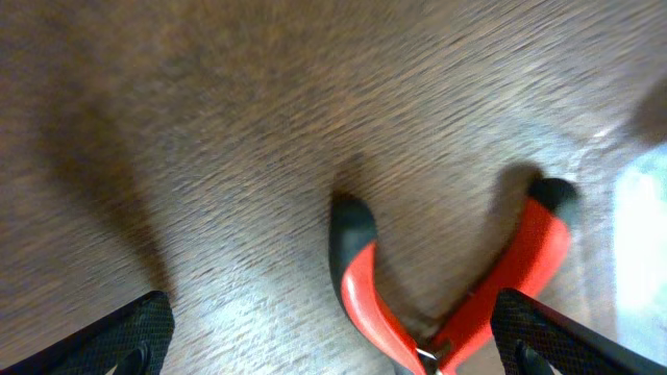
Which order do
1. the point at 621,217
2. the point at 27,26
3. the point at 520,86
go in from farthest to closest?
the point at 621,217 > the point at 520,86 > the point at 27,26

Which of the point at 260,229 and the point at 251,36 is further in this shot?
the point at 260,229

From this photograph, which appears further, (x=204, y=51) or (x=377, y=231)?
(x=377, y=231)

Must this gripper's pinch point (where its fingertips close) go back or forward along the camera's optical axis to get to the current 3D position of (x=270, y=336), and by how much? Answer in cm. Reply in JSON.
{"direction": "forward", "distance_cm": 2.0}

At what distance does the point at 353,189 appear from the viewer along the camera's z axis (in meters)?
0.093

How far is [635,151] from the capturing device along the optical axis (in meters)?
0.103

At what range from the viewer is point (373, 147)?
0.288 ft

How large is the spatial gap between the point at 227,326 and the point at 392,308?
56 millimetres

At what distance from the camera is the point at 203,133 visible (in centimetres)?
7.9

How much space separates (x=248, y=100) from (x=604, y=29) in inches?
3.49

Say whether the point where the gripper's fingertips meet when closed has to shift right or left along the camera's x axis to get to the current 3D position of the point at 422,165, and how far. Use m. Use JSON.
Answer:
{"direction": "right", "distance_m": 0.025}

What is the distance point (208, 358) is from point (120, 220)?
0.195 ft

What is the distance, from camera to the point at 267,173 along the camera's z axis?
0.086 metres

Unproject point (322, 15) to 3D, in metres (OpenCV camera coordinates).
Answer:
(-0.003, -0.037, 0.071)

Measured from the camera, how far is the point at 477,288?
119mm

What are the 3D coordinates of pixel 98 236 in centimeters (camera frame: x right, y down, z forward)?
(-6.1, 1.3, 8.7)

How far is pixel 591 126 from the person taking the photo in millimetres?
96

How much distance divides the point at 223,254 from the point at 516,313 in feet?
0.258

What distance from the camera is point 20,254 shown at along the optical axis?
0.281 ft

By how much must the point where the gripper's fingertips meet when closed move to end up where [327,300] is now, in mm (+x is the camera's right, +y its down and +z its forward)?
(-1, 3, 16)

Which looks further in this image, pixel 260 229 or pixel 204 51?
pixel 260 229

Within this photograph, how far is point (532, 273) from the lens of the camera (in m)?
0.100

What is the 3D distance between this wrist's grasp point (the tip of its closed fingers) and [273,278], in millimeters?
20

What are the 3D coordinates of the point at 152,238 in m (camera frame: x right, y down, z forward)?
(-0.049, 0.013, 0.090)

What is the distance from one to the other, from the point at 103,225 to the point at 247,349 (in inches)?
2.45

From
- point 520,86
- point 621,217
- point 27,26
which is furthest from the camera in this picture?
point 621,217

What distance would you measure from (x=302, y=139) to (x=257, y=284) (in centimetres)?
4.8
